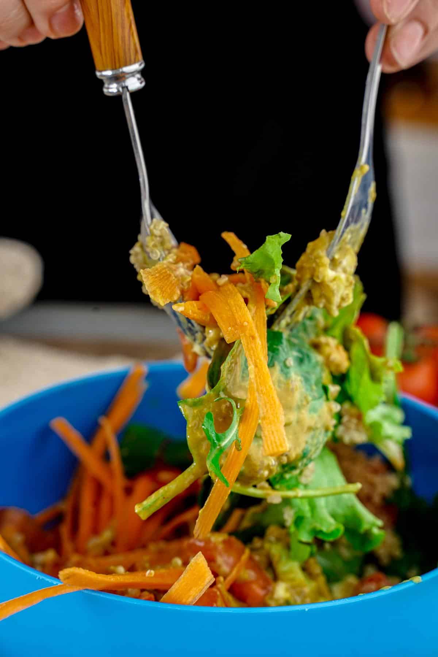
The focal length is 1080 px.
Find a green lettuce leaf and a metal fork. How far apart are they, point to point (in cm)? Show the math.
Green lettuce leaf: at (325, 512), depth ≈ 48.8 cm
Metal fork: at (359, 180), depth ≈ 47.3 cm
Difference across the image ≈ 14.9 cm
Depth difference = 48.8 - 47.3 = 1.5 cm
Straight-line distance = sqrt(difference across the image^2 + depth difference^2) = sqrt(14.9^2 + 1.5^2) = 15.0 cm
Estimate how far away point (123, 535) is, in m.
0.55
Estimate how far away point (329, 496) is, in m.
0.49
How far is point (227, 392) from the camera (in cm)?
43.5
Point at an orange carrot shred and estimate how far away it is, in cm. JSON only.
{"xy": [258, 376], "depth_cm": 41.9}
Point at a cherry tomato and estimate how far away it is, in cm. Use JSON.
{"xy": [219, 564], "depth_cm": 47.7}
